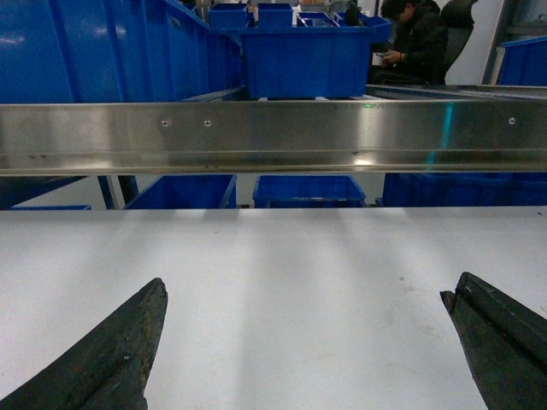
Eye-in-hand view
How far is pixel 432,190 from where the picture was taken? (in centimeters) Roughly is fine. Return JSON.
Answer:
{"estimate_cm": 82}
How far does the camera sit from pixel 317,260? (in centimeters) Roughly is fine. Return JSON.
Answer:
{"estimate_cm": 45}
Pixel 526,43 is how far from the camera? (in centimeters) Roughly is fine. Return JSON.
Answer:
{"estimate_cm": 111}
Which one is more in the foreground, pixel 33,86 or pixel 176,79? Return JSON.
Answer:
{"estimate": "pixel 33,86"}
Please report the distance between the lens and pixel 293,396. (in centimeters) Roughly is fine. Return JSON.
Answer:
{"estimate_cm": 29}
